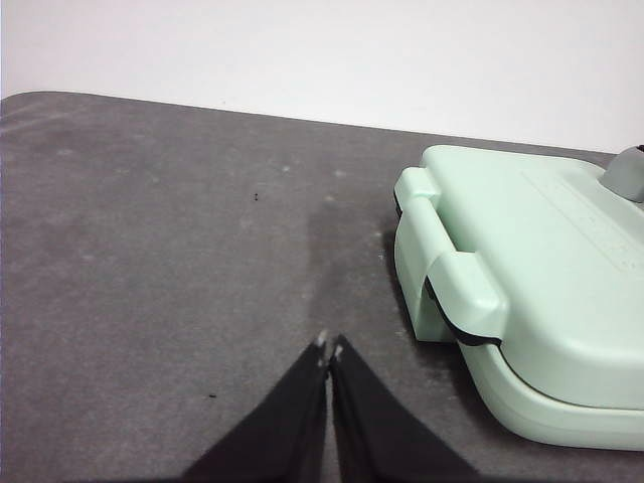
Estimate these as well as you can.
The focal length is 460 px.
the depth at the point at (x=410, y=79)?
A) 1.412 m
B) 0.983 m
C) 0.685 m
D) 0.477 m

C

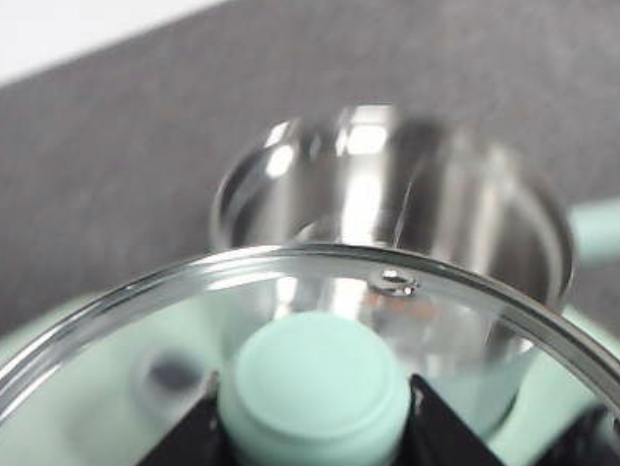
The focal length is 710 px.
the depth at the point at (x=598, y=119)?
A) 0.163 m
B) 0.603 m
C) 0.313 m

B

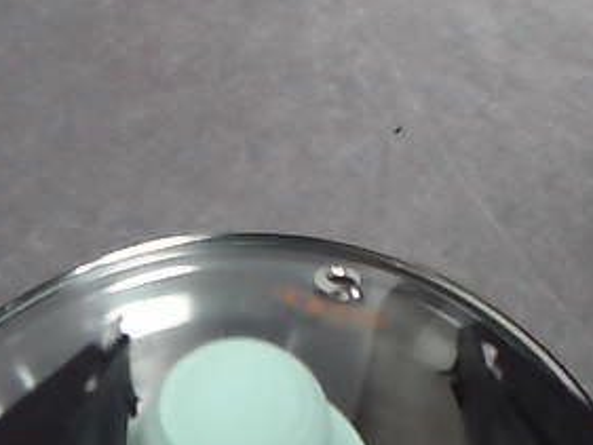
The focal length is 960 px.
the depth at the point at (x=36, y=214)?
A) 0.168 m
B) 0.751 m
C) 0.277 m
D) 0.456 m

D

